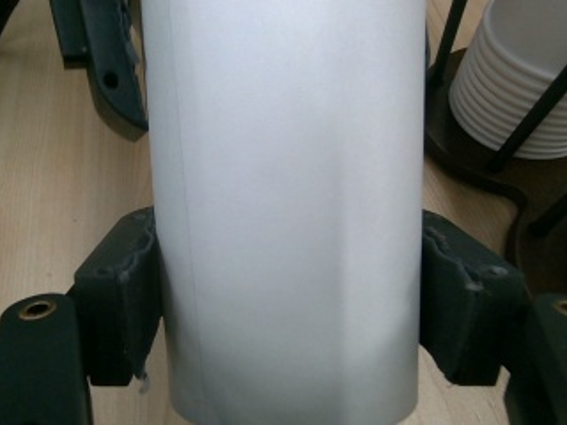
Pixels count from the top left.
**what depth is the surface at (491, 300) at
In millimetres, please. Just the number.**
70

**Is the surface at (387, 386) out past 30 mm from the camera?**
yes

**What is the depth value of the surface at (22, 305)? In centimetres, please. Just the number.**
6.1

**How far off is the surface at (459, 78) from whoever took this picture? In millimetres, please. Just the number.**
212

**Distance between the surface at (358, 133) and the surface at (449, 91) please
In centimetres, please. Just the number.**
18.8

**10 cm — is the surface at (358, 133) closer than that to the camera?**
yes

